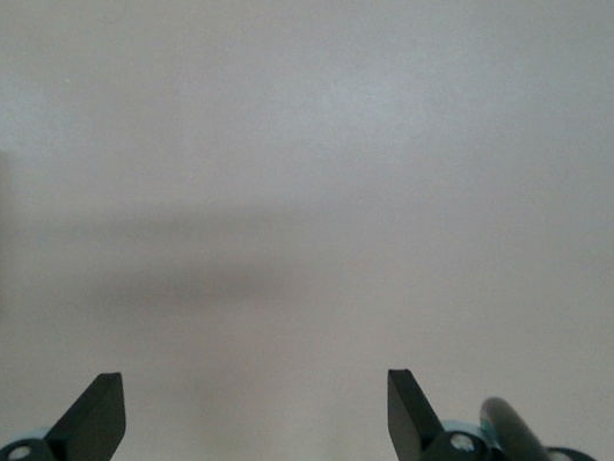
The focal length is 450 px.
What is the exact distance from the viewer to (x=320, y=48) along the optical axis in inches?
23.06

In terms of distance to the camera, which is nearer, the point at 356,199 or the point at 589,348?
the point at 356,199

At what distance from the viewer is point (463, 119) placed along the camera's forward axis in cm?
60.6

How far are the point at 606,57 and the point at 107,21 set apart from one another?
662mm

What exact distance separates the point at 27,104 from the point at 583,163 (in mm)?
766

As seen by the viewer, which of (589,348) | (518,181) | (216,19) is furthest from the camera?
(589,348)

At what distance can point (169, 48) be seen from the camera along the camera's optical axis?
58.2 centimetres

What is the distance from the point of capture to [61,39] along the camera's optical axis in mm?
577

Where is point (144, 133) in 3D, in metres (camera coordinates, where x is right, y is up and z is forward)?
(-0.224, 0.133, 0.601)

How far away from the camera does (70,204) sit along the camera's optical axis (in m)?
0.62

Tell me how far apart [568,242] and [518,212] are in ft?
0.27

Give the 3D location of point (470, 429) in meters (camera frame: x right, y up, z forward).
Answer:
(0.052, -0.063, 0.146)

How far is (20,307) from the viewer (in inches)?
25.30

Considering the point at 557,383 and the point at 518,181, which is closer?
the point at 518,181

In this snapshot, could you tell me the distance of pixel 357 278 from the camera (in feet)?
2.11

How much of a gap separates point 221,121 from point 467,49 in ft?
1.11

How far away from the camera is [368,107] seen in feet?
1.97

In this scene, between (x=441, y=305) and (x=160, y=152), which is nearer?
(x=160, y=152)

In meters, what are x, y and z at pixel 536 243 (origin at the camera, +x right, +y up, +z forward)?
(0.319, -0.018, 0.637)

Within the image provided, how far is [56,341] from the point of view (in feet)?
2.14

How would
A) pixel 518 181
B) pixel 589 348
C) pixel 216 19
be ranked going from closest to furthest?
pixel 216 19, pixel 518 181, pixel 589 348

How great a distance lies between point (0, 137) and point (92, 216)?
167 mm

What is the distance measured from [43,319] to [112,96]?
34.3cm
